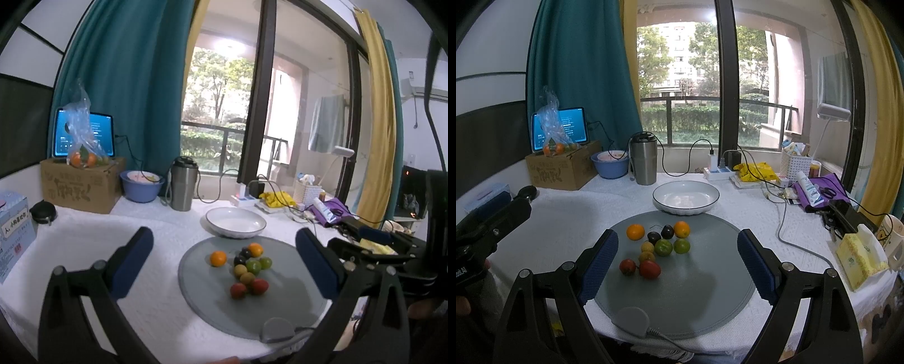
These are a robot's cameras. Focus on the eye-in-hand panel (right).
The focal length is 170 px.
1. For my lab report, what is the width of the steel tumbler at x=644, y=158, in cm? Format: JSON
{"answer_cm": 9.1}
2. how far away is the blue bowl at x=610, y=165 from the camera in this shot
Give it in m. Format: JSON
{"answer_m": 0.575}
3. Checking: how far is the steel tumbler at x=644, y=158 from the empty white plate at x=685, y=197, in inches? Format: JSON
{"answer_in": 7.2}
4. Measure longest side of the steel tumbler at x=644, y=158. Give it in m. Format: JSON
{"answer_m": 0.182}
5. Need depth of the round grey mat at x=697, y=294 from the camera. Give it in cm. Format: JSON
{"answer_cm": 21.7}
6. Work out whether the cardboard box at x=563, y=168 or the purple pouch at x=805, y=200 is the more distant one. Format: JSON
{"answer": "cardboard box"}
